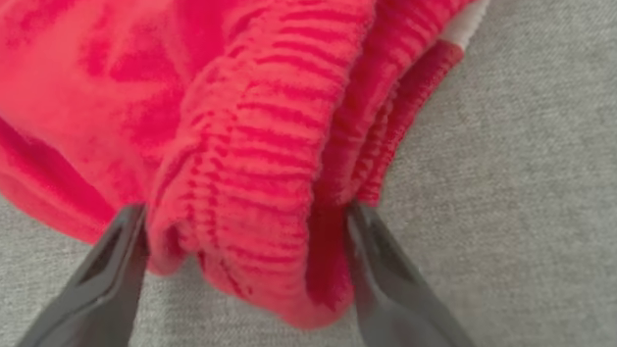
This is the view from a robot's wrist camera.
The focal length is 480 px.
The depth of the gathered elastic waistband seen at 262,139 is 3 in.
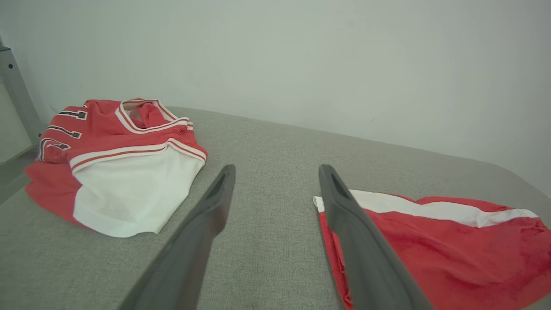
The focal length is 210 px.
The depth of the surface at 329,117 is 26 in.
